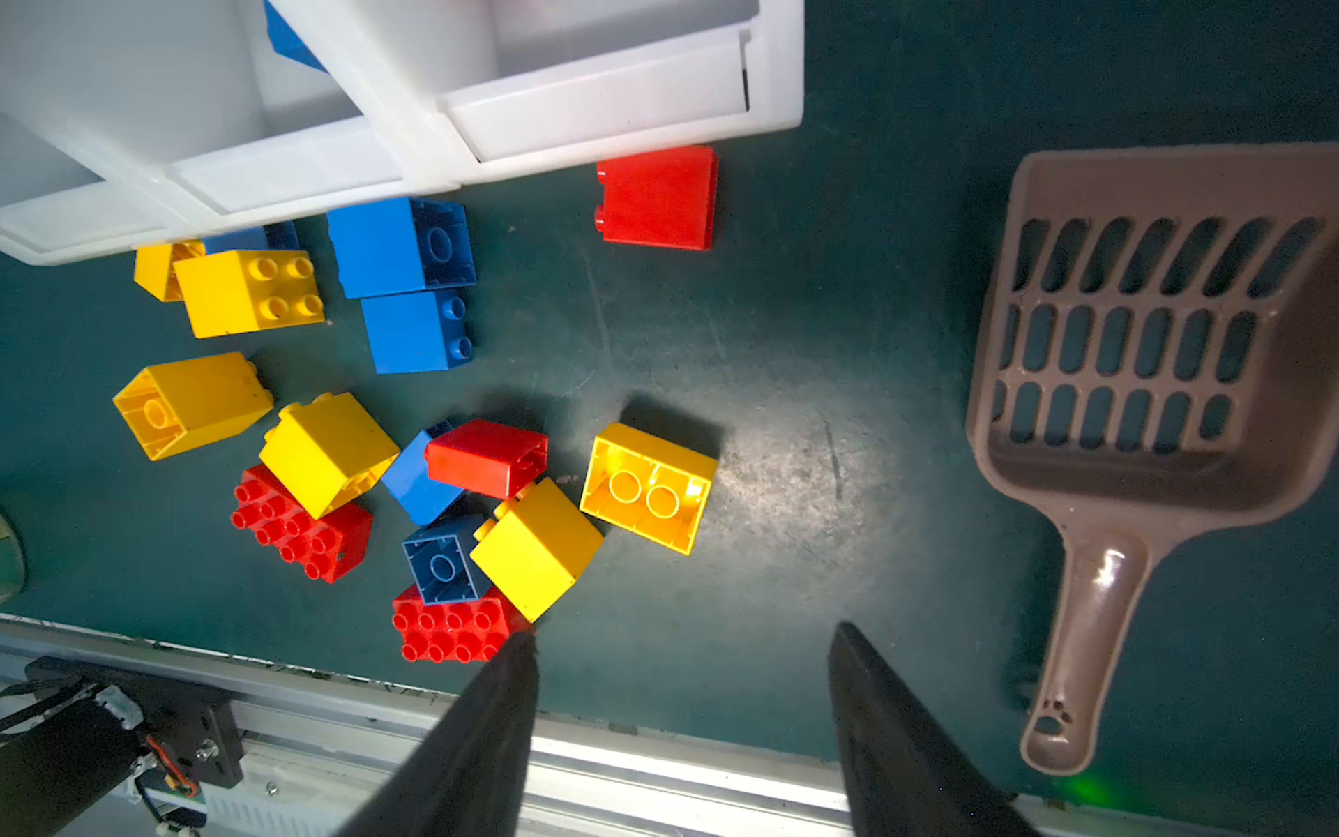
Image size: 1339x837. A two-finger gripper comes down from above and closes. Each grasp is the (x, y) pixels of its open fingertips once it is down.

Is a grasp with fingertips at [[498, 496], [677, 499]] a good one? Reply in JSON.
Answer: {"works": false, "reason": "finger_hits_object"}

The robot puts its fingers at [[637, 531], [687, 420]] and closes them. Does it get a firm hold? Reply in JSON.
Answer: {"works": true}

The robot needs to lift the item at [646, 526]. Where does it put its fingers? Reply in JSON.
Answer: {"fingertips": [[563, 437], [750, 530]]}

